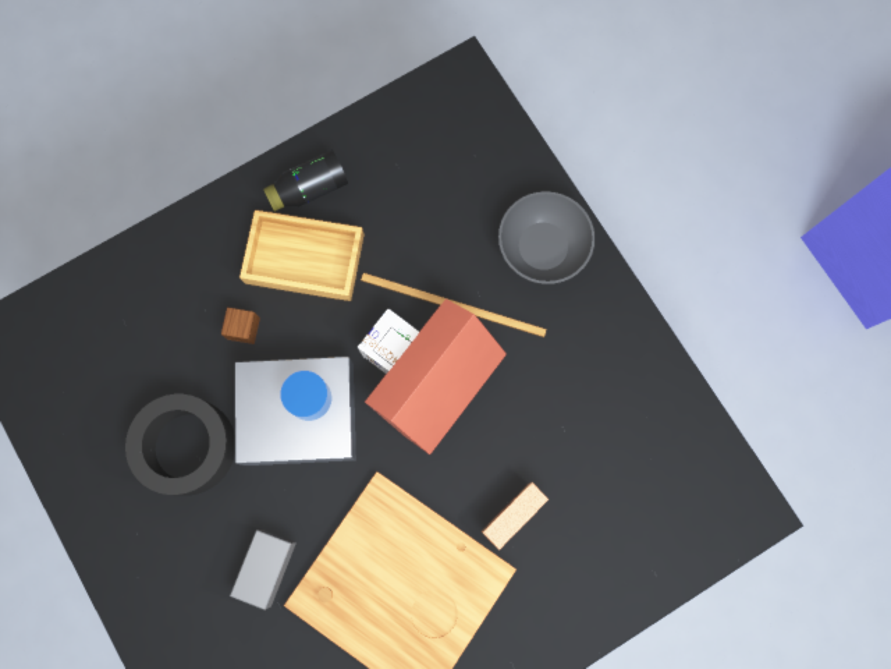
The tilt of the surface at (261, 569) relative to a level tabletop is 0 degrees.
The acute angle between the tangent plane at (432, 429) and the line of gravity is 34 degrees.
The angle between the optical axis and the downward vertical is 11 degrees.
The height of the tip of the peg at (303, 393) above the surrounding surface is 41 mm.
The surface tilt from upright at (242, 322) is 89 degrees.
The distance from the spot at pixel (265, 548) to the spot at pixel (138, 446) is 182 mm.
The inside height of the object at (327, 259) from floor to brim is 22 mm.
